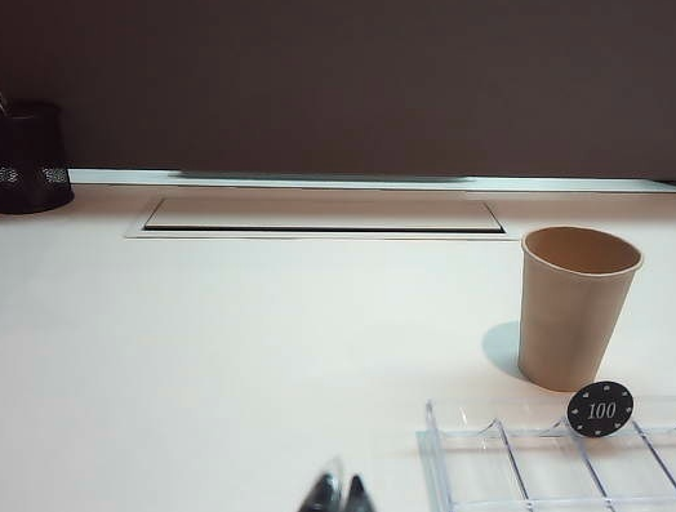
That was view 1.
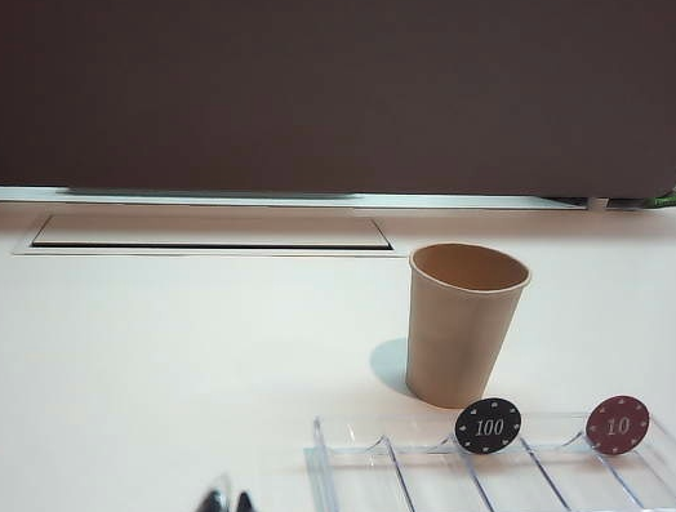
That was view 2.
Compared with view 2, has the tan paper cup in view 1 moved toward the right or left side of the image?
right
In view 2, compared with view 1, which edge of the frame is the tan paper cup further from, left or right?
right
